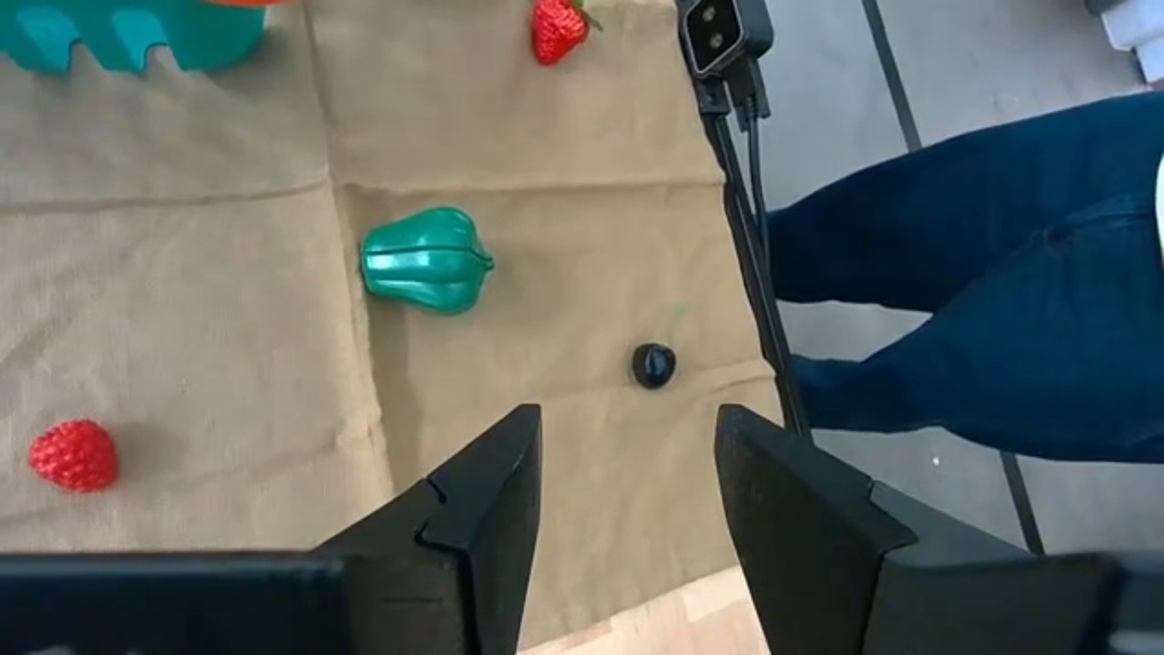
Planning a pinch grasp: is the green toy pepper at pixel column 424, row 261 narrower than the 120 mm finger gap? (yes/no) yes
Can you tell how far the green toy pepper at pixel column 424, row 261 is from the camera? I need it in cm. 26.1 cm
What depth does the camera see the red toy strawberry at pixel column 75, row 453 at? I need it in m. 0.210 m
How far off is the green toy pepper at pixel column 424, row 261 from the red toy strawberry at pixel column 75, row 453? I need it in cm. 14.5 cm
